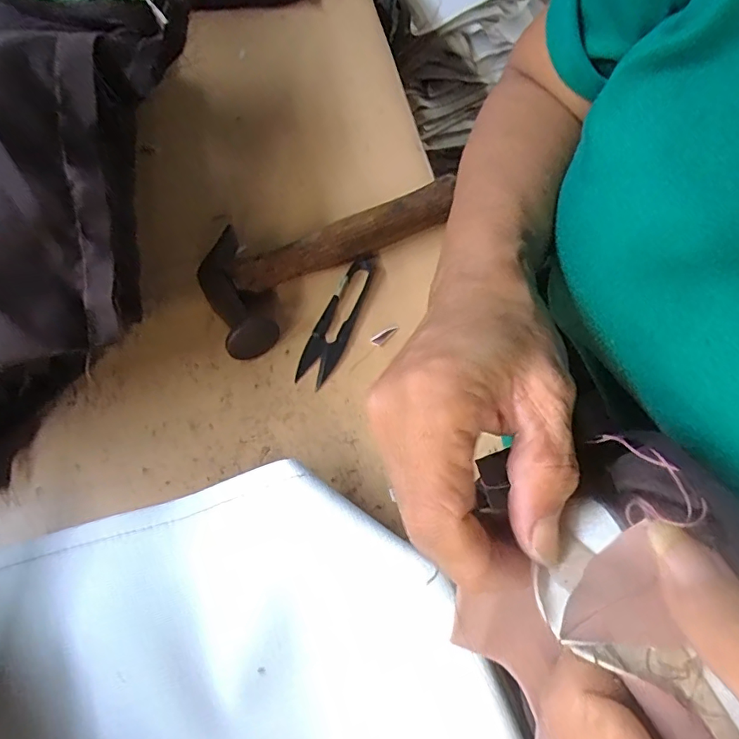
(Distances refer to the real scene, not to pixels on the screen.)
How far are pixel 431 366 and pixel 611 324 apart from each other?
8.3cm

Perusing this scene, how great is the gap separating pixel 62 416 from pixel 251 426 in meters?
0.11

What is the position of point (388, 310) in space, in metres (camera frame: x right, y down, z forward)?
(0.013, -0.040, 0.342)

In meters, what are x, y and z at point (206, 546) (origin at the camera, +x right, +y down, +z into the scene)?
(-0.083, 0.091, 0.256)

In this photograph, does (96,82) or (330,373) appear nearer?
(96,82)

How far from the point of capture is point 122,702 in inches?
8.80

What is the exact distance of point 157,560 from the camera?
25.5 centimetres

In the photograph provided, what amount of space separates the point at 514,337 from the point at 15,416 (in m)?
0.27

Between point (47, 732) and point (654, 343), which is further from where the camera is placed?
point (47, 732)

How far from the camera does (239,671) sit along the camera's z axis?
0.746 ft

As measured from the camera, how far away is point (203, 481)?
0.931 feet

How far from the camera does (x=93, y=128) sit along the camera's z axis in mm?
235

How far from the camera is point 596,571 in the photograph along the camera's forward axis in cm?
13.0

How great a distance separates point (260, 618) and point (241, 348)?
15.0 centimetres

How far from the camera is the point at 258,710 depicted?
0.724 ft

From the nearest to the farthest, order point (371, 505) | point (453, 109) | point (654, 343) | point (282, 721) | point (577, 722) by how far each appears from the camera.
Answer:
1. point (577, 722)
2. point (654, 343)
3. point (282, 721)
4. point (371, 505)
5. point (453, 109)

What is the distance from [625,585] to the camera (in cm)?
12.5

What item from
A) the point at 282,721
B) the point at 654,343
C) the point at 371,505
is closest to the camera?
the point at 654,343

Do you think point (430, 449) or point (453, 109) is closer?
point (430, 449)

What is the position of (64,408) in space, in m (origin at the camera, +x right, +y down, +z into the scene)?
(-0.181, 0.023, 0.295)

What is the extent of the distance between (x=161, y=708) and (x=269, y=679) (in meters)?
0.05

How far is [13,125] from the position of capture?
8.59 inches

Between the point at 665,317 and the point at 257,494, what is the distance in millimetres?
199
